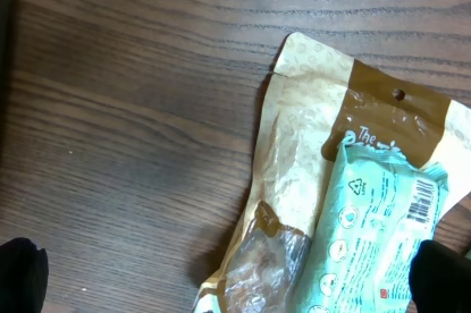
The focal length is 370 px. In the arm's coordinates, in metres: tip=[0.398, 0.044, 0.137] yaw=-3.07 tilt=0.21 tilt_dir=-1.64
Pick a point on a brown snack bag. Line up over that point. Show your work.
Brown snack bag: pixel (336, 101)
Spot straight below the gripper: (208, 126)
Error right in the picture ≈ 0.075 m
Error up in the picture ≈ 0.021 m
Picture right, in the arm's axes = (cos(yaw), sin(yaw)) = (cos(-3.07), sin(-3.07)) = (-0.997, -0.072)
Picture up, in the arm's axes = (-sin(yaw), cos(yaw)) = (0.072, -0.997)
Move = error right × picture right + error up × picture up = 0.075 × (-0.997, -0.072) + 0.021 × (0.072, -0.997) = (-0.073, -0.026) m
Goal = tip + move = (0.398, 0.044) + (-0.073, -0.026) = (0.325, 0.018) m
Distance to move = √((-0.073)² + (-0.026)²) = 0.077 m
Lined up to begin with (within 0.02 m)? 0.077 ≥ 0.02, so no
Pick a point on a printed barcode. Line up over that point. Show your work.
Printed barcode: pixel (425, 189)
Spot straight below the gripper: (208, 126)
Error right in the picture ≈ 0.127 m
Error up in the picture ≈ -0.029 m
Picture right, in the arm's axes = (cos(yaw), sin(yaw)) = (cos(-3.07), sin(-3.07)) = (-0.997, -0.072)
Picture up, in the arm's axes = (-sin(yaw), cos(yaw)) = (0.072, -0.997)
Move = error right × picture right + error up × picture up = 0.127 × (-0.997, -0.072) + (-0.029) × (0.072, -0.997) = (-0.129, 0.020) m
Goal = tip + move = (0.398, 0.044) + (-0.129, 0.020) = (0.269, 0.064) m
Distance to move = √((-0.129)² + 0.020²) = 0.131 m
Lined up to begin with (within 0.02 m)? 0.131 ≥ 0.02, so no
